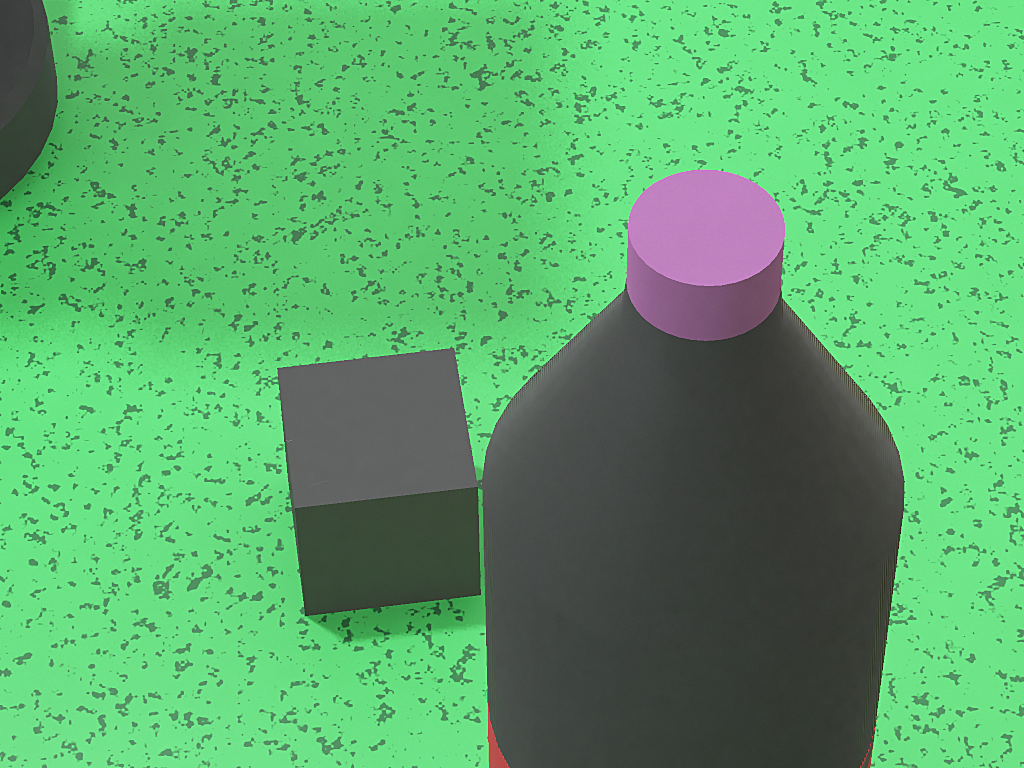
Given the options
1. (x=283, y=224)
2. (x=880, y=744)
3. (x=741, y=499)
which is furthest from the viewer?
(x=283, y=224)

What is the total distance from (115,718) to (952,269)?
0.30 meters

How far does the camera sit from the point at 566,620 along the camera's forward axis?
68.5cm

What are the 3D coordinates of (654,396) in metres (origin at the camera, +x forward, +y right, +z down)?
(0.660, 0.028, 0.002)

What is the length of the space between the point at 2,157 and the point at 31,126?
1.6 centimetres

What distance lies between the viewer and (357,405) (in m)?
0.95

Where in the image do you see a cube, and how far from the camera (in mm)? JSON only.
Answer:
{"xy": [381, 481], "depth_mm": 937}

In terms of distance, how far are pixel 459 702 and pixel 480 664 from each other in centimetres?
1.4

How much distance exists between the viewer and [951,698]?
0.95m

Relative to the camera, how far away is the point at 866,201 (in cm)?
107.2

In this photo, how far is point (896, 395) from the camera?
1.02m

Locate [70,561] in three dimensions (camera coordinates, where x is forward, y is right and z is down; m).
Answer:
(0.984, -0.128, 0.052)

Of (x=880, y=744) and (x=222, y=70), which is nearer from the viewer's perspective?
(x=880, y=744)

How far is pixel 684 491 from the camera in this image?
2.182ft

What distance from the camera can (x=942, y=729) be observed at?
3.098 feet

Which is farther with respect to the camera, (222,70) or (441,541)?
(222,70)

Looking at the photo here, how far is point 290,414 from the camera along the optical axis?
95.3 centimetres

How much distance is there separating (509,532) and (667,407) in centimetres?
5.2
